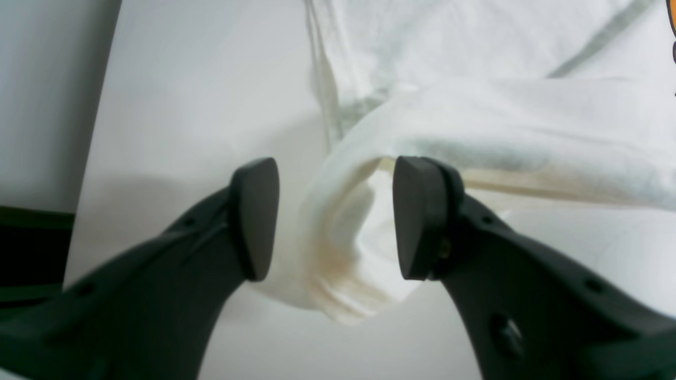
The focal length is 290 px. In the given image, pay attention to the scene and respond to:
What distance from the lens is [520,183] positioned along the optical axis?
17.0cm

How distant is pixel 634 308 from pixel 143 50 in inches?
11.86

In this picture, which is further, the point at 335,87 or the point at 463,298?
the point at 335,87

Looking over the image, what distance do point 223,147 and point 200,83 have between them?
5.3 cm

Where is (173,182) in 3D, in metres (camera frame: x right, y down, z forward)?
(-0.133, -0.008, 0.224)

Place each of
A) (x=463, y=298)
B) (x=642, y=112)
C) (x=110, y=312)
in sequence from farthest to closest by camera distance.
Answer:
(x=642, y=112), (x=463, y=298), (x=110, y=312)

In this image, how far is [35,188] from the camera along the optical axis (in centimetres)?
29.3

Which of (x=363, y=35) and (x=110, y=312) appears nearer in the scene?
(x=110, y=312)

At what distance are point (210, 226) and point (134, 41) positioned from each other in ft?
0.761

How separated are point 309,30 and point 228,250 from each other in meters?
0.192

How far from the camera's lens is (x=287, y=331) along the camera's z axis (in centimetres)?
19.1

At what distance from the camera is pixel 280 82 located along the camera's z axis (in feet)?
0.711

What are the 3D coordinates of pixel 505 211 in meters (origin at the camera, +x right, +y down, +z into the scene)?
(0.098, 0.011, 0.173)

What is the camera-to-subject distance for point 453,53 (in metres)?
0.197

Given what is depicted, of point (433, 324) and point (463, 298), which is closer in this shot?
point (463, 298)

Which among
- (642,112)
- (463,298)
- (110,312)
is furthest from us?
(642,112)

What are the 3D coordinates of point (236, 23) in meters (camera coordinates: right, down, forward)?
(-0.082, -0.130, 0.219)

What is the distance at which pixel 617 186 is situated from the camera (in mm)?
159

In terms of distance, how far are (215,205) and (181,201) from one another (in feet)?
0.529

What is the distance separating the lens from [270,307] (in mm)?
197

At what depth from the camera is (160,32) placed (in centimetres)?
22.2

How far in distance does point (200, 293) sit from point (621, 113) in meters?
0.230

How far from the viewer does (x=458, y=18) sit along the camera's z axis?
0.201m
